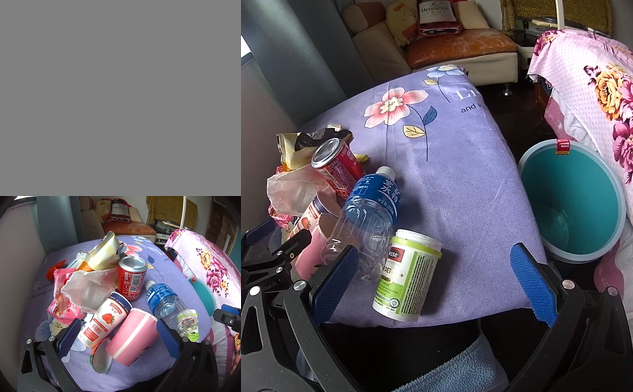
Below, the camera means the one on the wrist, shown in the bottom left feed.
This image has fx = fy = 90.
Would you mind estimating how wide the red can at x=131, y=277 is (meters)? Answer in a sentence.
Answer:
The red can at x=131, y=277 is approximately 0.052 meters in width.
Between the pink paper cup at x=132, y=339 and the strawberry yogurt cup at x=105, y=321, which is nearer the lens? Answer in a sentence.
Answer:
Of the pink paper cup at x=132, y=339 and the strawberry yogurt cup at x=105, y=321, the one nearer the lens is the pink paper cup.
The strawberry yogurt cup at x=105, y=321 and the purple flowered cloth at x=158, y=267: distance (meters)? Answer in a sentence.
Answer:
The distance from the strawberry yogurt cup at x=105, y=321 to the purple flowered cloth at x=158, y=267 is 0.271 meters.
What's nearer the camera in this picture, the red can at x=131, y=277 or the purple flowered cloth at x=158, y=267? Answer in a sentence.
Answer:
Depth-wise, of the red can at x=131, y=277 and the purple flowered cloth at x=158, y=267, the nearer is the red can.
